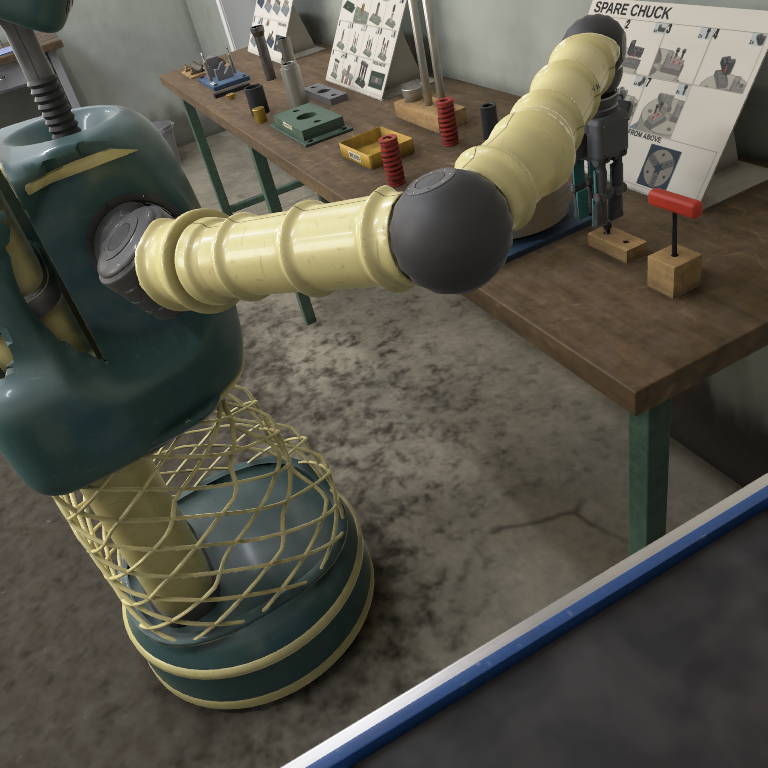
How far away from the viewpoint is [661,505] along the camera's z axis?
3.513ft

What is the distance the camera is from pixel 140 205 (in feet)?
3.48

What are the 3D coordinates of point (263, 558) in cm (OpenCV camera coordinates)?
(-26.1, 37.8, 155.7)

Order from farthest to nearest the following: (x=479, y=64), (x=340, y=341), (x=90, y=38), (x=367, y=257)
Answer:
(x=90, y=38) > (x=340, y=341) > (x=479, y=64) > (x=367, y=257)

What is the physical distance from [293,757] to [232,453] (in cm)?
63.1

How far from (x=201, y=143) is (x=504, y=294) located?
8.188ft

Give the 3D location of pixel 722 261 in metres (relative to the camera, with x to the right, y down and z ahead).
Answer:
(0.495, -0.179, 1.052)

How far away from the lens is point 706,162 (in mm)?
1160

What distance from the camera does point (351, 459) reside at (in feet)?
6.84

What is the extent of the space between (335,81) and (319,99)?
166 millimetres

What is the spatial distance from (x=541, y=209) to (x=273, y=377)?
4.939 feet

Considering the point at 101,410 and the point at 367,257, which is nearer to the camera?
the point at 367,257

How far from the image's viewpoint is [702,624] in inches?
17.57

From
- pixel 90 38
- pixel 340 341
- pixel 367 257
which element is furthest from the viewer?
pixel 90 38

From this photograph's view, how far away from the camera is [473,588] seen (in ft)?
5.41

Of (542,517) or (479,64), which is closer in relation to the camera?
(542,517)

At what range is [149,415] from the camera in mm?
1156

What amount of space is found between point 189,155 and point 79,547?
346.9cm

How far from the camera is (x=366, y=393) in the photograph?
2321 mm

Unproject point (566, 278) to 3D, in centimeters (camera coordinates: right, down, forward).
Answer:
(28.0, -16.2, 110.3)

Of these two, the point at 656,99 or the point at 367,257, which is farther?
the point at 656,99

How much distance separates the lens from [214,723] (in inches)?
59.66

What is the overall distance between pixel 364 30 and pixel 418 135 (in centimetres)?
61.5
